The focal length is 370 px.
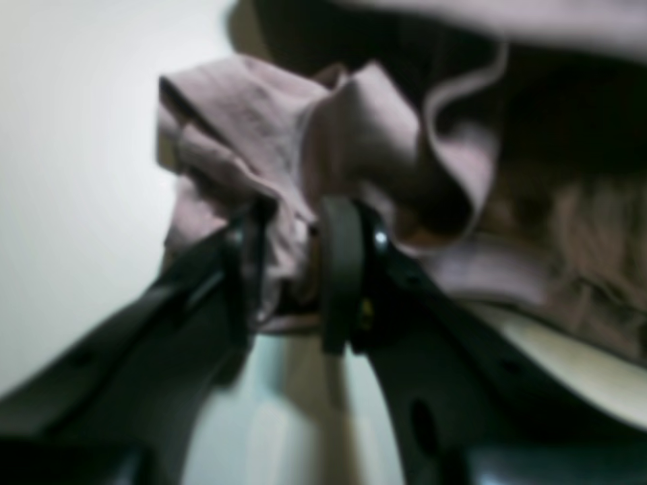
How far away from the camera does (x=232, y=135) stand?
117 mm

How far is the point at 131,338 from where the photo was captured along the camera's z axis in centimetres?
6.1

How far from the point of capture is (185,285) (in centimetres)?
7.7

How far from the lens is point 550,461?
0.144 feet

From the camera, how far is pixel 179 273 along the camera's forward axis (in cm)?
8.1

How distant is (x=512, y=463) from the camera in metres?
0.043
